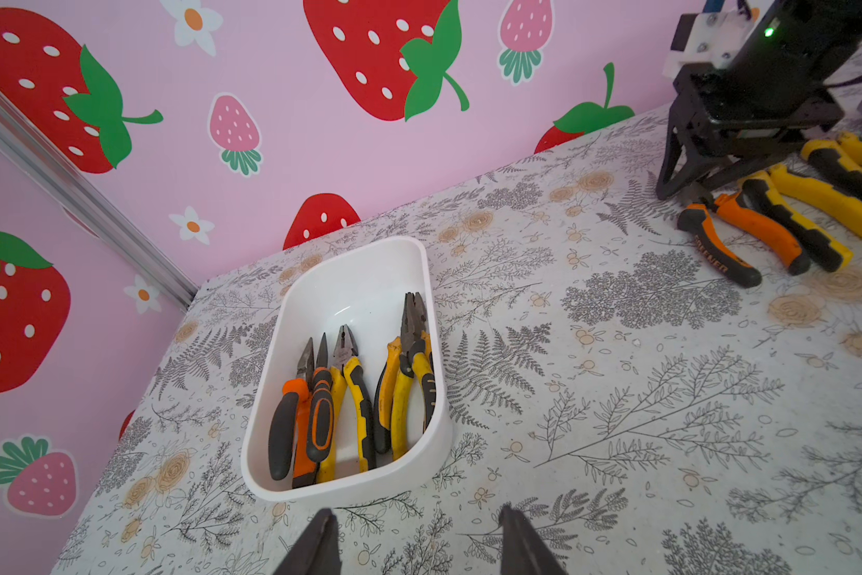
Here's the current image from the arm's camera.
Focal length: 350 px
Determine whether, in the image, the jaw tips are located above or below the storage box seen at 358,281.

below

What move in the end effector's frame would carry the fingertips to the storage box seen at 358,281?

left: 8.0 cm; down: 5.2 cm; forward: 31.1 cm

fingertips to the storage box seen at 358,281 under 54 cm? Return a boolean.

true

